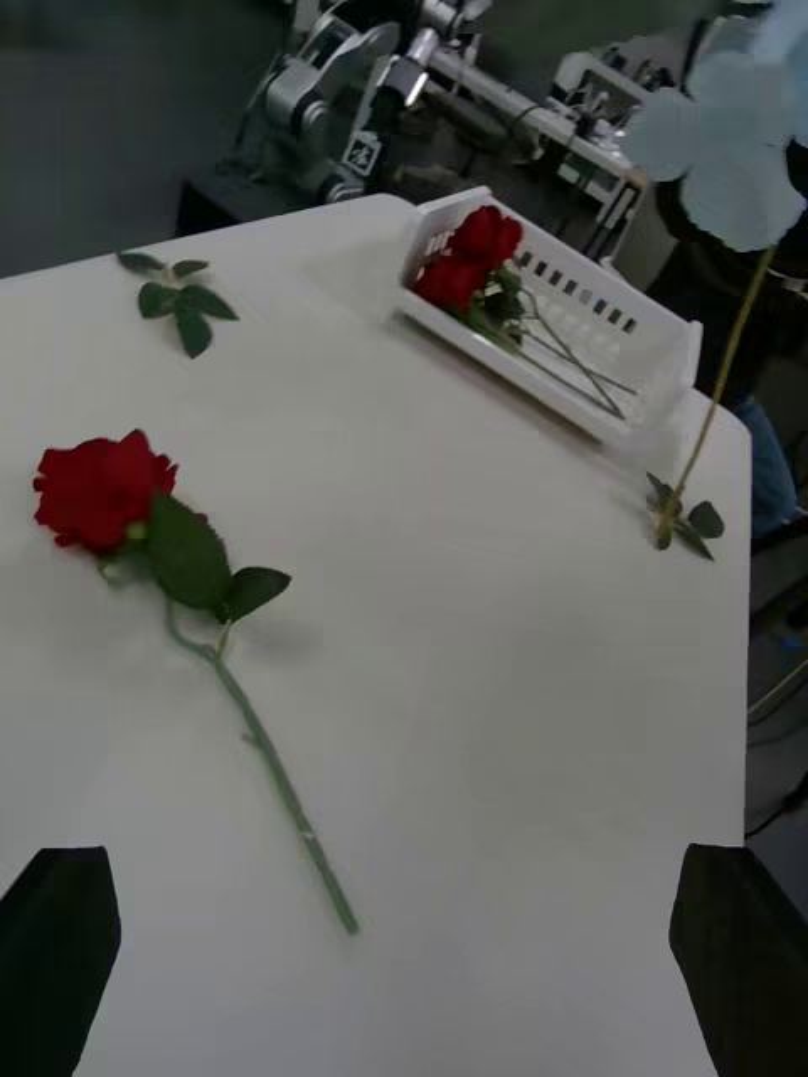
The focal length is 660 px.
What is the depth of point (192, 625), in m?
0.400
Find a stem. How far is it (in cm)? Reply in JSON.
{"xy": [211, 657], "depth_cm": 38.9}
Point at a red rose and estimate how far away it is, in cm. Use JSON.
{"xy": [91, 495], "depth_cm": 36.1}
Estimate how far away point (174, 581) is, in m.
0.369
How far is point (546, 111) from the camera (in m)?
2.648
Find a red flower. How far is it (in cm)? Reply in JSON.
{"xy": [446, 281], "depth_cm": 76.7}
